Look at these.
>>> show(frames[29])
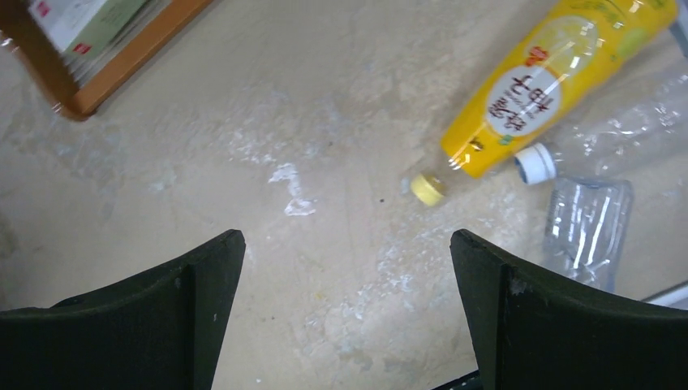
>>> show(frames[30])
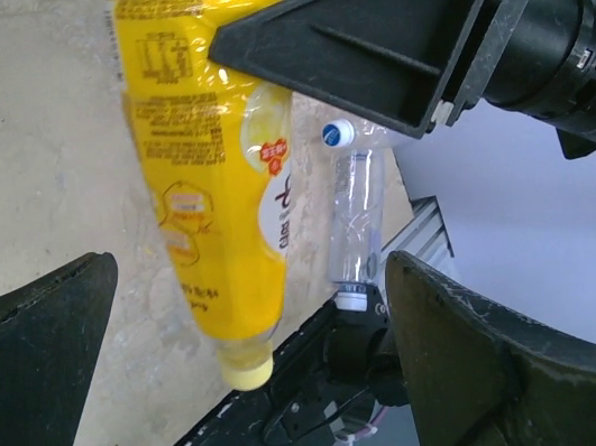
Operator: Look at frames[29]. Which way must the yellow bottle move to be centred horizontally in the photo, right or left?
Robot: left
